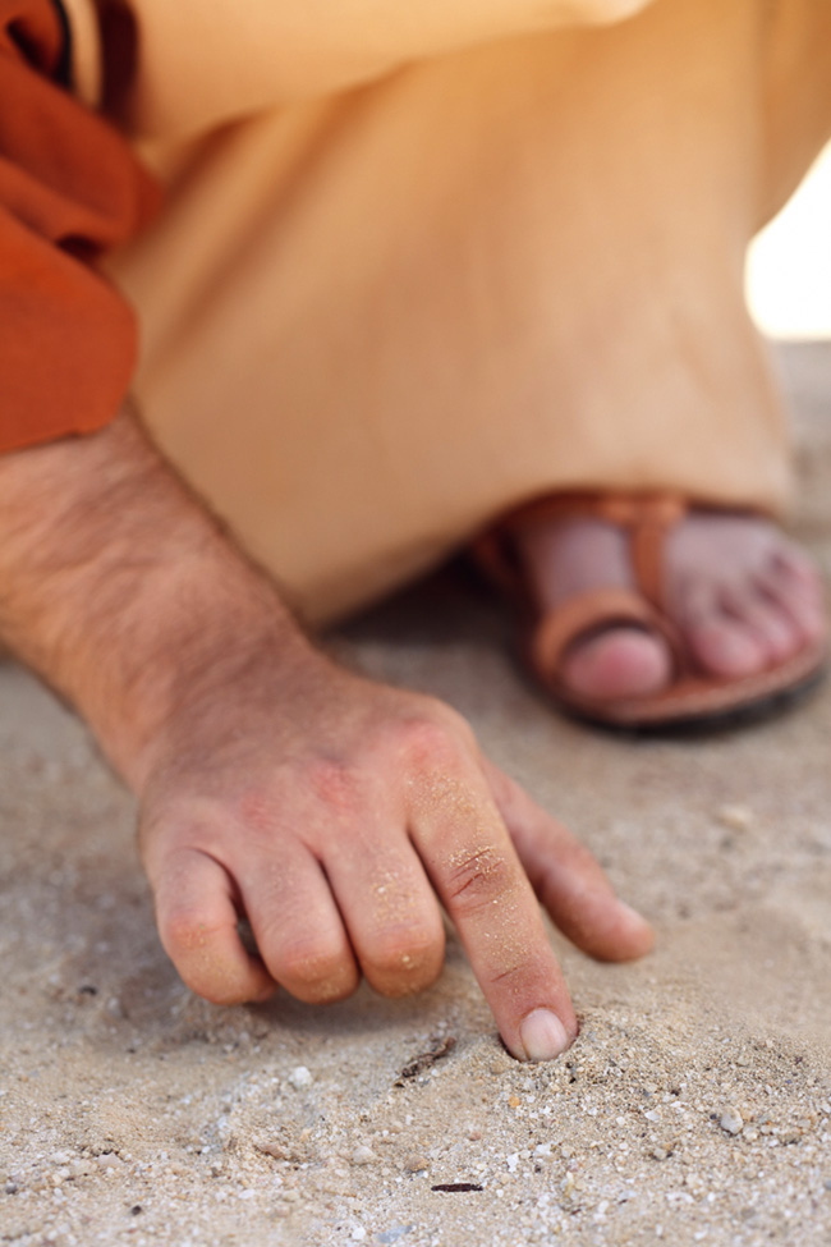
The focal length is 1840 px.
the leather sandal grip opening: 11.5 centimeters.
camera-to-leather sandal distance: 64.6 centimeters.
